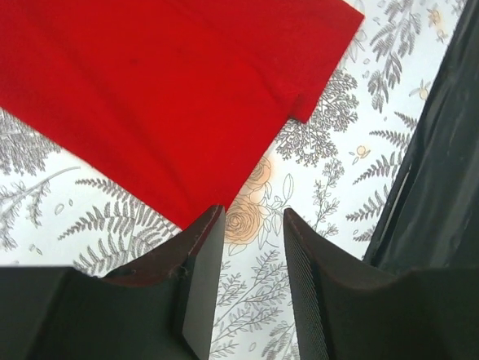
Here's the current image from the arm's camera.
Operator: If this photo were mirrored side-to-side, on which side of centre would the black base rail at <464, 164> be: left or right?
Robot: left
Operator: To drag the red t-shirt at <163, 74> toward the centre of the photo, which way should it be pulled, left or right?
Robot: right
